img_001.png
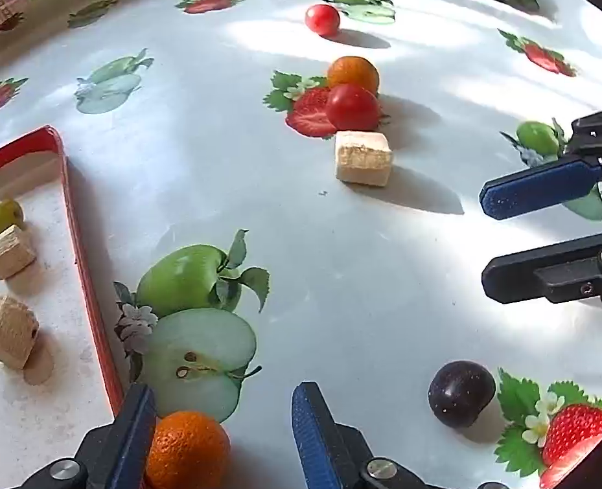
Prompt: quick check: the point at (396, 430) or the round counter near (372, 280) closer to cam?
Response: The point at (396, 430) is closer to the camera.

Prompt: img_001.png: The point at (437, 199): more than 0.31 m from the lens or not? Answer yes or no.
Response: no

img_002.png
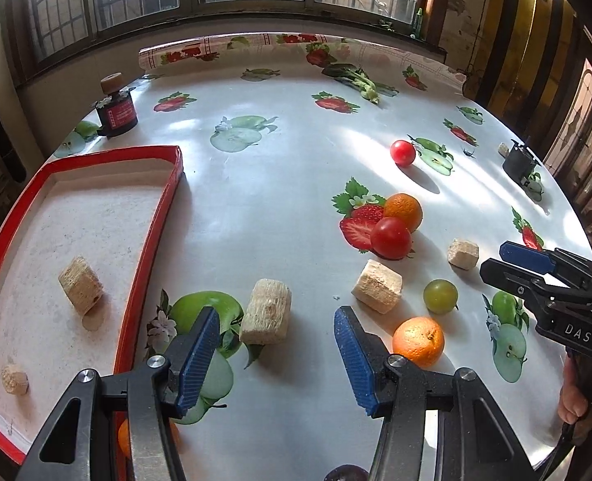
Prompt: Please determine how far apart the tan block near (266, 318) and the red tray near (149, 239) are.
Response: ~0.097 m

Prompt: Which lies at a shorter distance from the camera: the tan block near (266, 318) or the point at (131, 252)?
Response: It's the tan block near (266, 318).

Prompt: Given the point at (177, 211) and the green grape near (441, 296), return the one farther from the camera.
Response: The point at (177, 211) is more distant.

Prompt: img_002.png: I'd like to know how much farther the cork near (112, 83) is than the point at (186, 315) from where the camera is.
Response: It's 0.075 m farther away.

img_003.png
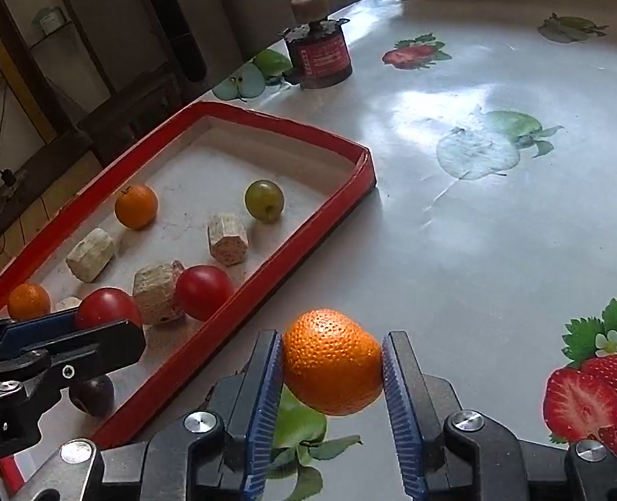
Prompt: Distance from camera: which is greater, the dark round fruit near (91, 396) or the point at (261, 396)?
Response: The farther one is the dark round fruit near (91, 396).

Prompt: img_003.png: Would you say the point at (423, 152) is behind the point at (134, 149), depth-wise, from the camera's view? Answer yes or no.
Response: no

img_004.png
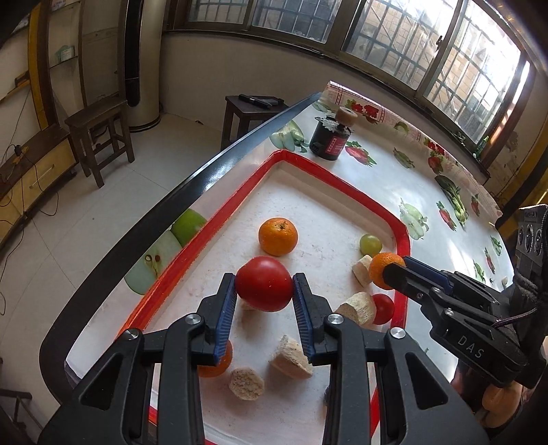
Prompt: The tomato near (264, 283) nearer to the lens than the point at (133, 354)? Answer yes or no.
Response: no

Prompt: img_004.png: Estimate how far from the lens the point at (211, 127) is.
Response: It's roughly 1.681 m from the lens.

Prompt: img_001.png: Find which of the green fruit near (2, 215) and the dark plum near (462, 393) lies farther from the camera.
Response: The green fruit is more distant.

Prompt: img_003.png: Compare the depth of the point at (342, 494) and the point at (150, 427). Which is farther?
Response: The point at (150, 427) is farther.

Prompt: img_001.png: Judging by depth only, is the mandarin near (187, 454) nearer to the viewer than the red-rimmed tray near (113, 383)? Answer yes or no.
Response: yes

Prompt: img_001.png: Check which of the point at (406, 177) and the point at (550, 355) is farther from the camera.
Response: The point at (406, 177), I'd say.

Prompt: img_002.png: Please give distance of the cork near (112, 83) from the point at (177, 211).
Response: I get 0.239 m.

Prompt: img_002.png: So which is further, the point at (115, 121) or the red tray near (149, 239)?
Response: That's the point at (115, 121).

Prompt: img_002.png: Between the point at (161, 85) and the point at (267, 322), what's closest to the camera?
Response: The point at (267, 322) is closer to the camera.

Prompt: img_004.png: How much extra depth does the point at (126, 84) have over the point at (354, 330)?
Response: The point at (126, 84) sits 1.044 m further back.

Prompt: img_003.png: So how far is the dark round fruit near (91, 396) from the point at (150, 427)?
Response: The distance is about 0.038 m.

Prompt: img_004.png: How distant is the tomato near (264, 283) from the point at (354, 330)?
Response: Estimated: 0.053 m.

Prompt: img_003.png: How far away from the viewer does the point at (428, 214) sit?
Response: Maybe 0.247 m.

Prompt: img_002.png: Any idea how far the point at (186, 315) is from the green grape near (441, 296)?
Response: Just about 0.177 m.

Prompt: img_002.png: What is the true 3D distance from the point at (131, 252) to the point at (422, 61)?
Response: 0.770 m or so.

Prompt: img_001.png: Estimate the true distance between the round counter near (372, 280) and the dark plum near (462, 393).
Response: Straight line: 0.071 m.

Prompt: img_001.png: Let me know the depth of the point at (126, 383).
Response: Depth: 0.163 m.

